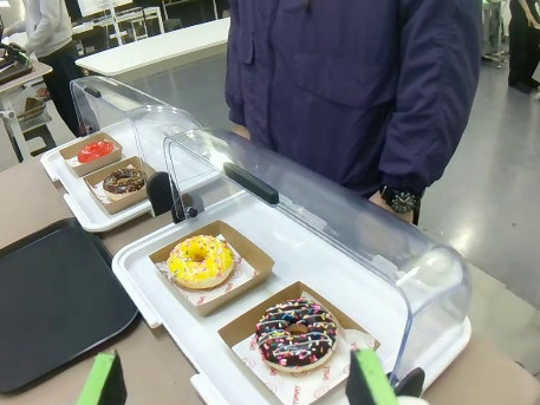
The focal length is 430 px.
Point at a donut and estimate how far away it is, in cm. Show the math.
Pixel: (295, 332)
Edge pixels: (259, 346), (335, 325)
Size in pixels = √((335 − 259)² + (346 − 325)²) = 79 px
Real size ≈ 8.9 cm
Distance from the camera = focal length × real size / size in pixels = 430 × 8.9 / 79 = 48.4 cm
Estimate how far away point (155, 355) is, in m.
0.516
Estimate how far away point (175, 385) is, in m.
0.477
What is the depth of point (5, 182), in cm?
99.0
